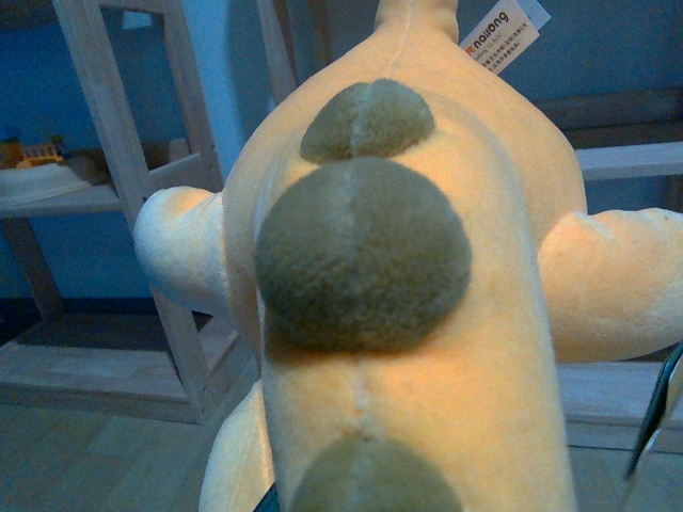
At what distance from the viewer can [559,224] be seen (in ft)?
0.373

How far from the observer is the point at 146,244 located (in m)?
0.141

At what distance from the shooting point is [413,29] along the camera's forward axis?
0.149 m

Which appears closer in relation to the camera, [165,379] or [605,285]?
[605,285]

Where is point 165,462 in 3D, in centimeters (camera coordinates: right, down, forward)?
(-32.2, 36.9, 77.1)

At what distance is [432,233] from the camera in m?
0.059

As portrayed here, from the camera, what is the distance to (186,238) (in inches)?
5.19

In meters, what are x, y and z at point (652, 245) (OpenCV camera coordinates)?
(0.080, -0.004, 0.109)

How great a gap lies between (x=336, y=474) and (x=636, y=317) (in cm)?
9.1

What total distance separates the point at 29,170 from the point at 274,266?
90.5cm

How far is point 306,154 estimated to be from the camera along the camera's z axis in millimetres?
72

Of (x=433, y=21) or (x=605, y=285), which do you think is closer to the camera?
(x=605, y=285)

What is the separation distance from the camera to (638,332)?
0.348ft

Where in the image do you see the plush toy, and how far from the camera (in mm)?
(427, 321), 59 mm

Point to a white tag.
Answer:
(501, 36)

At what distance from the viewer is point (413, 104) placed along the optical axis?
0.230 ft

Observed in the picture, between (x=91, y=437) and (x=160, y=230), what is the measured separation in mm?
909

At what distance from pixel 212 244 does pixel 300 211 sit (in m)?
0.070

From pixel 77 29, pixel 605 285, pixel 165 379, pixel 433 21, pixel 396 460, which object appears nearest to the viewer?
pixel 396 460
